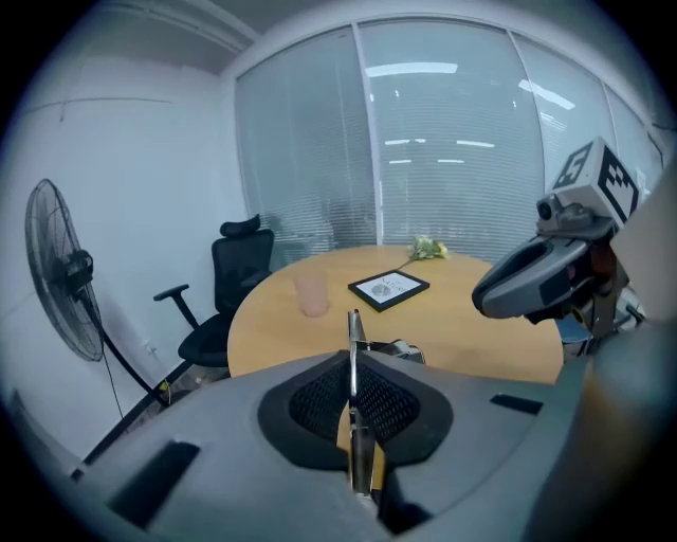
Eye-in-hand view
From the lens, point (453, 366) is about 0.210m away.
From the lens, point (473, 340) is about 0.247m away.
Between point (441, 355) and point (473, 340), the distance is 0.083m.
